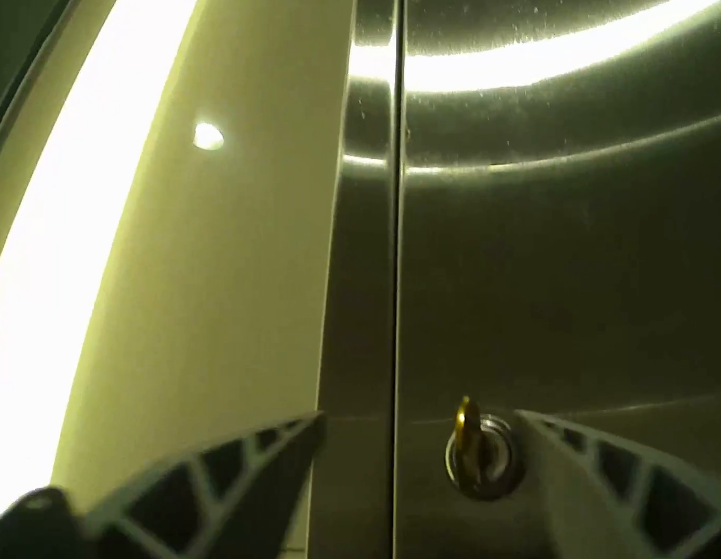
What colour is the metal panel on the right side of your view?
Silvery grey
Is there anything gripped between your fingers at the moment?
No, my fingers are open and I don't see anything gripped between them.
Is the spot at 23,327 farther from the camera than the round lock located at 480,461? Yes or no?
Yes.
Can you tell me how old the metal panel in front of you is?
I can't tell its age from a photo.
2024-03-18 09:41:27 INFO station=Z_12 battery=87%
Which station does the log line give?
The log line gives the station as Z_12.
What's the range from the camera to the spot at 551,447?
Close to 104 mm.
